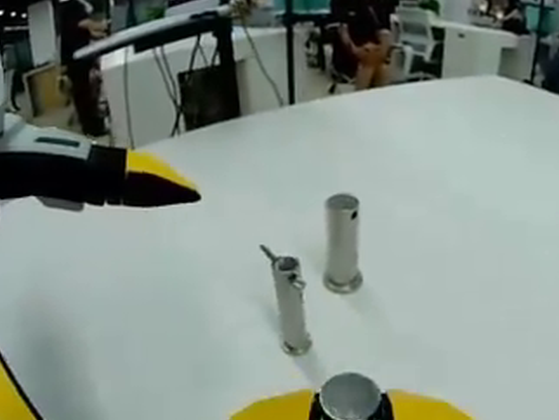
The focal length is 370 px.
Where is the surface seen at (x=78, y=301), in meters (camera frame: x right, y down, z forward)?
(-0.160, 0.068, 0.252)

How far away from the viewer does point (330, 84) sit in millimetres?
2506

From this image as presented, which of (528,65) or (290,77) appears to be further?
(528,65)

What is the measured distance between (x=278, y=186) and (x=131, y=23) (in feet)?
15.20

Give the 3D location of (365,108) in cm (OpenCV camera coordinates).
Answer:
(13.8, -16.9, 57.8)

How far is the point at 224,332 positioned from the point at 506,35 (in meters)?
3.85

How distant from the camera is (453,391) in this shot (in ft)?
0.53

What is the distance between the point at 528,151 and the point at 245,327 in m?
0.43

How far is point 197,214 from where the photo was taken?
1.115ft

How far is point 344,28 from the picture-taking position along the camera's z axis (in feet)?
7.04

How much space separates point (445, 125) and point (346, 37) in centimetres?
194.3

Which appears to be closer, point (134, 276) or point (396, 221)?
point (134, 276)

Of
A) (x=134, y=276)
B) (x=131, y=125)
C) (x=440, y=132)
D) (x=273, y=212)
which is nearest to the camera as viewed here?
(x=134, y=276)

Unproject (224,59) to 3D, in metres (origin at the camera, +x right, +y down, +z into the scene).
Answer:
(-0.130, -0.335, 0.772)

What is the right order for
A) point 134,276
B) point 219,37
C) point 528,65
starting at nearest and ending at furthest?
1. point 134,276
2. point 219,37
3. point 528,65

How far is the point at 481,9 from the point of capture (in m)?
3.62

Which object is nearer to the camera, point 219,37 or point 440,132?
point 440,132

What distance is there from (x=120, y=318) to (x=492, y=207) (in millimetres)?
330

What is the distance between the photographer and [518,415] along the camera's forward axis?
0.458 feet

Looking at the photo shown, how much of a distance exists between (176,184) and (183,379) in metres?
0.11

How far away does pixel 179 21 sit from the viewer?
506mm

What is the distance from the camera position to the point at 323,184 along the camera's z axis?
0.37m

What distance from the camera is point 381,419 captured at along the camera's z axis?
0.10 meters
